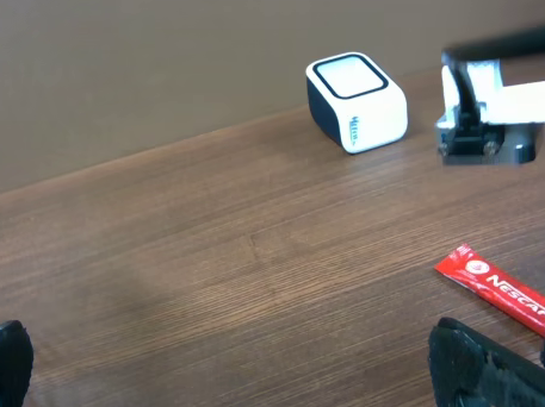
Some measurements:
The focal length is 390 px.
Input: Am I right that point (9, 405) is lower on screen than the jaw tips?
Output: yes
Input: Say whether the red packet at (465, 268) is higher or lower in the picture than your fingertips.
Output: higher
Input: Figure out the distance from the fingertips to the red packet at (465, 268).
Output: 26.7 cm
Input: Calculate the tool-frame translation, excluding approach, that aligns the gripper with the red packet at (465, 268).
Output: right 17.8 cm and down 10.1 cm
